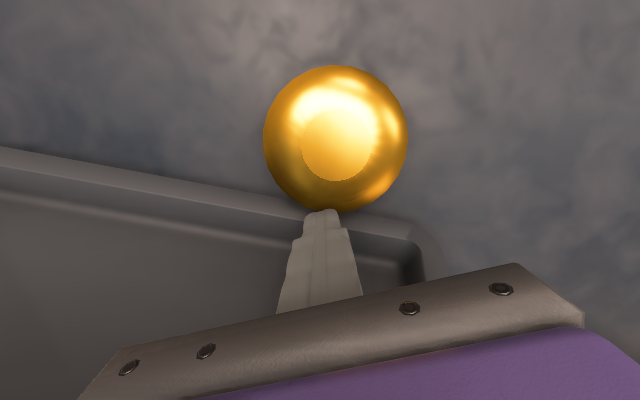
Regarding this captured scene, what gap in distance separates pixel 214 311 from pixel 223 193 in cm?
7.5

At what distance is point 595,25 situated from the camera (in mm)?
169

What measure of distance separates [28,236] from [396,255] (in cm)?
24.7

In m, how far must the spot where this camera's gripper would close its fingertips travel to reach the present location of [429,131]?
0.097

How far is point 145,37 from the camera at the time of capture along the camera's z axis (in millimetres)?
172

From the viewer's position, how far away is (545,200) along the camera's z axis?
201mm

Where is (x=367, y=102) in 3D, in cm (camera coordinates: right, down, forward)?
(2.7, -5.6, 15.8)

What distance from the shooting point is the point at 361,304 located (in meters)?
0.069

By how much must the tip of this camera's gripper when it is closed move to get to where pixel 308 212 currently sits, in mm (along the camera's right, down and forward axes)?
(-11, -10, 4)

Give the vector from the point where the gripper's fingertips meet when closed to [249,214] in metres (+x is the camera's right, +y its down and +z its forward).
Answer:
(-0.050, -0.009, 0.000)

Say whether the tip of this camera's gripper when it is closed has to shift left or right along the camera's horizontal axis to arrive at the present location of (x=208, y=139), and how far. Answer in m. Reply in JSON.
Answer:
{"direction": "left", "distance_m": 0.080}

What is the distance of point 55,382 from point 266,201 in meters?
0.139

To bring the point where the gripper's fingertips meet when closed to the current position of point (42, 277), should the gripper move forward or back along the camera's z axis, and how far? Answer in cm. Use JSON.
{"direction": "back", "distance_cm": 2.1}

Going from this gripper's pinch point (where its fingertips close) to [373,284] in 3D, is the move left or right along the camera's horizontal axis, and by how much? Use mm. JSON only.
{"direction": "right", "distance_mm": 35}

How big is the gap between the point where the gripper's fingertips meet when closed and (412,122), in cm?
9.2

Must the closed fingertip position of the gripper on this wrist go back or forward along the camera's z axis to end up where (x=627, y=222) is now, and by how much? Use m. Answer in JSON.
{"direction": "forward", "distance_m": 0.021}

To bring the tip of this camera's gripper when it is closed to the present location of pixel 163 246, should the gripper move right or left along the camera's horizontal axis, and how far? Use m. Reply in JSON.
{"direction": "left", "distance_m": 0.110}

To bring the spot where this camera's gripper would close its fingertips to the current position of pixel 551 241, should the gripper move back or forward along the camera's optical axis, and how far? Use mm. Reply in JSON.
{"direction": "forward", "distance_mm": 26}

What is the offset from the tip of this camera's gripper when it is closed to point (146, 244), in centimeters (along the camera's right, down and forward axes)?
(-12.1, 1.2, 0.3)

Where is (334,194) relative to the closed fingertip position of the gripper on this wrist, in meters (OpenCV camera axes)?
(0.006, -0.022, -0.011)
